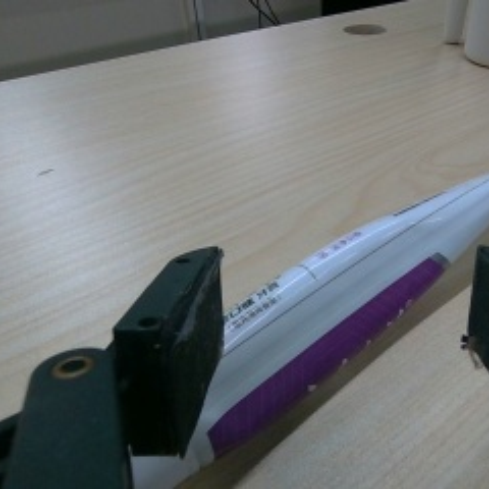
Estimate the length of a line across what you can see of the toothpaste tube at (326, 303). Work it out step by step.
Actual size ≈ 3.4 cm
Endpoints: (296, 265), (360, 347)
Size in the image = √((360 - 296)² + (347 - 265)²) = 104 px
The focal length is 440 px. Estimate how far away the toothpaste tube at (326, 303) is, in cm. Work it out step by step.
Distance from the camera = focal length · actual size / size in the image = 440 · 3.4 / 104 = 14.4 cm
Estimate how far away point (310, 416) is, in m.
0.136
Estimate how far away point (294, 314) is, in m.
0.133
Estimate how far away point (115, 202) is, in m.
0.230
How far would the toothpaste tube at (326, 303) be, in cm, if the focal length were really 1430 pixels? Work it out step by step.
Distance from the camera = focal length · actual size / size in the image = 1430 · 3.4 / 104 = 46.8 cm
